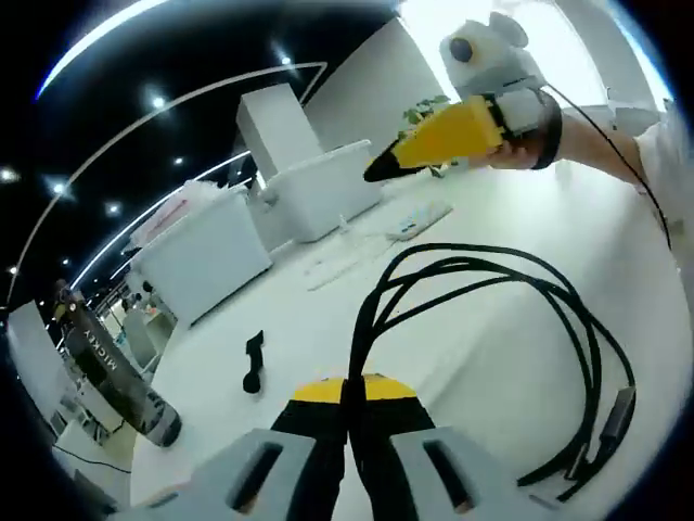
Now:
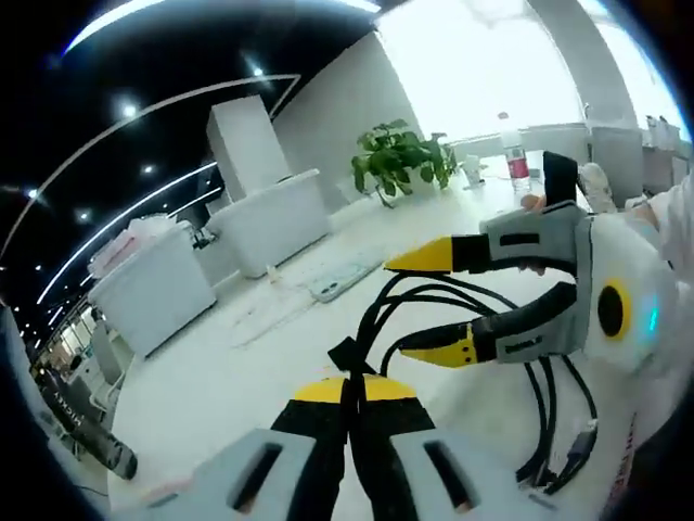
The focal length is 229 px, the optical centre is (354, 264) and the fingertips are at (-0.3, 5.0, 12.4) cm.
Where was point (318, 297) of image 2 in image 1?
[398, 237]
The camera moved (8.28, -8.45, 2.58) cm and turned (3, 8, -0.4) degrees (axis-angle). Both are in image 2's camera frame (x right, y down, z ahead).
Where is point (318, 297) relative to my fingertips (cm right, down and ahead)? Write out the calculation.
In image 1: (398, 237)
Lens distortion: small
Corrected for the turn = (398, 237) rotated by (-3, -8, 0.4) degrees = (366, 250)
Disparity in x = 366 - 318 = 48 px
Pixels from centre = 366 - 354 = 12 px
Depth = (focal length * move right - pixels from centre * move ahead) / disparity = (229 * 8.28 - 12 * 2.58) / 48 = (1896.12 - 30.96) / 48 = 1865.16 / 48 = 38.9 cm
Right of the camera: about -6.3 cm
Down from the camera: about 5.8 cm
Offset = (right, down, depth) - fingertips = (-6.3, 5.8, 38.9) - (-0.3, 5.0, 12.4) = (-6.0, 0.8, 26.5) cm
Between the fingers? no
